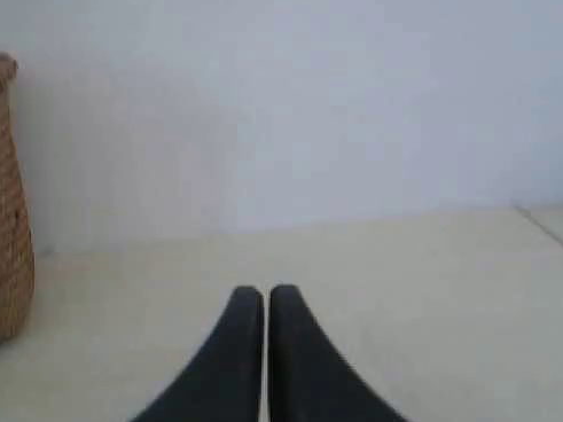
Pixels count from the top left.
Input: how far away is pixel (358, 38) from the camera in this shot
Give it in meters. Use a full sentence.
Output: From where the picture was taken, pixel (358, 38) is about 0.625 meters away.
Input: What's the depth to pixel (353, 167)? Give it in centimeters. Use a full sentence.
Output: Looking through the camera, pixel (353, 167) is about 69.4 centimeters away.
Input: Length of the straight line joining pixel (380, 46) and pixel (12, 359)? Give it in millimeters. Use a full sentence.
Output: The 3D distance between pixel (380, 46) and pixel (12, 359) comes to 492 millimeters.
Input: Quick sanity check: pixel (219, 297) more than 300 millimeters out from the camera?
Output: Yep
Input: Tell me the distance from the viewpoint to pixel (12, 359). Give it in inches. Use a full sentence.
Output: In this image, the depth of pixel (12, 359) is roughly 20.8 inches.
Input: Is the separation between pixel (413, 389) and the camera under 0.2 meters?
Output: Nope
